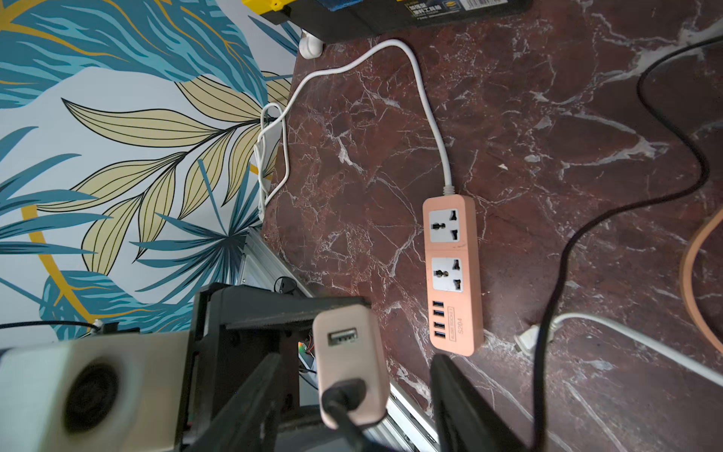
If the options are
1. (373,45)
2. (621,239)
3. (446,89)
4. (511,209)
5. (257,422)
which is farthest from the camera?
(373,45)

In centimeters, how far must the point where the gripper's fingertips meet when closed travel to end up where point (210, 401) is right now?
8.4

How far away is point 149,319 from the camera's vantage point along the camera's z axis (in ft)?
1.980

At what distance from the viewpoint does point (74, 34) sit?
37.4cm

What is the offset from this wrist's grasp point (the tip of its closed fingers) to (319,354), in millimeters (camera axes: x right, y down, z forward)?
(-15, -1, 8)

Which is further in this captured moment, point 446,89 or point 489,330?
point 446,89

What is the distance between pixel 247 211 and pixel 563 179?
641 mm

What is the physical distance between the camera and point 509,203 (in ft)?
0.872

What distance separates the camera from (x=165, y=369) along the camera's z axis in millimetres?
125

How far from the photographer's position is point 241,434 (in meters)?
0.064

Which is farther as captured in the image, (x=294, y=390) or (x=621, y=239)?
(x=621, y=239)

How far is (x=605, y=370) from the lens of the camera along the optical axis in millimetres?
215

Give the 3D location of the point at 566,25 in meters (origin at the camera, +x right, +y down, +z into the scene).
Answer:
(0.196, -0.170, 0.235)

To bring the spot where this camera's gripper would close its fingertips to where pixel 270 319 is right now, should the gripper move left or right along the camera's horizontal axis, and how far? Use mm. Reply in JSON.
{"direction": "left", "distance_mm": 46}

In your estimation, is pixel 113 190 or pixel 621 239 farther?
pixel 113 190

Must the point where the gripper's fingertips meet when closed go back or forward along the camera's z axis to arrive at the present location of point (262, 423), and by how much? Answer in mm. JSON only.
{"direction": "back", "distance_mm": 17}

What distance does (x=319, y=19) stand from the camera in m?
0.366

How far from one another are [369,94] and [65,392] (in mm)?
414

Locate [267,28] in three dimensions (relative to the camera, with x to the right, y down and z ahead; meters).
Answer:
(-0.187, -0.382, 0.537)

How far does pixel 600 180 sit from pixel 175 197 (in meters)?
0.678

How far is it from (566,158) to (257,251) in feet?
2.027

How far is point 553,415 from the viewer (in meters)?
0.238

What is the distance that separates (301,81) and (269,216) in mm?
289

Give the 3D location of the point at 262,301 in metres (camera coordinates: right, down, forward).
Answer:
(-0.051, 0.040, 0.139)

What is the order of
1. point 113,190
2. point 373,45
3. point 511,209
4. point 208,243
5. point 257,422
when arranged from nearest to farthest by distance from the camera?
1. point 257,422
2. point 511,209
3. point 373,45
4. point 113,190
5. point 208,243

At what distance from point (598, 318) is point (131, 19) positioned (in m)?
0.708

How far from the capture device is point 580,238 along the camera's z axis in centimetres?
22.7
